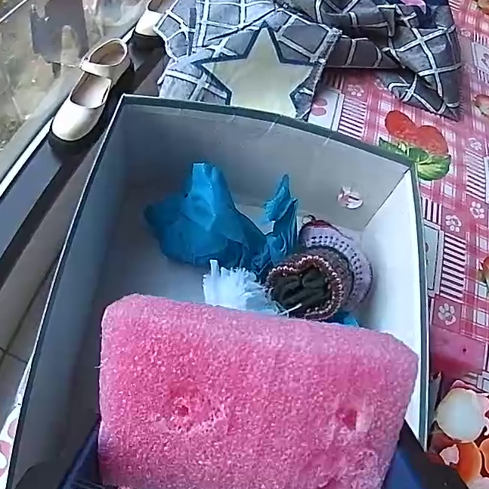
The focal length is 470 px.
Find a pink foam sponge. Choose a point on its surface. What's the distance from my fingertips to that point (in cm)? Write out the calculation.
Where the fingertips would meet: at (239, 424), depth ≈ 13.1 cm
Pink foam sponge: at (258, 413), depth ≈ 9.7 cm
Forward = object depth − fingertip depth = 9.7 − 13.1 = -3.4 cm
Right of the fingertips ≈ 0.4 cm
Down from the fingertips ≈ -1.1 cm
Straight-line distance = √(forward² + right² + down²) = √((-3.4)² + 0.4² + (-1.1)²) = 3.6 cm
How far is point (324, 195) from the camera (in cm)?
34.4
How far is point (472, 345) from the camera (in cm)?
31.1
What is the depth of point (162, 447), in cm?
10.0
